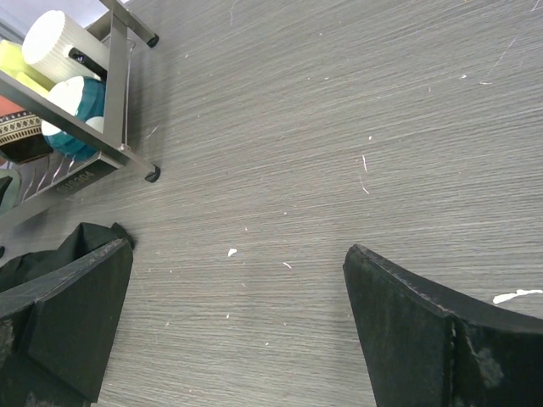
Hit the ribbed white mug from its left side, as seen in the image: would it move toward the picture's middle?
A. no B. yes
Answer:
B
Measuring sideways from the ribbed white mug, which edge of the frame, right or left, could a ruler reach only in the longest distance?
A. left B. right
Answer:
B
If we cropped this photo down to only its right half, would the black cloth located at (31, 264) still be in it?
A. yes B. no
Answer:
B
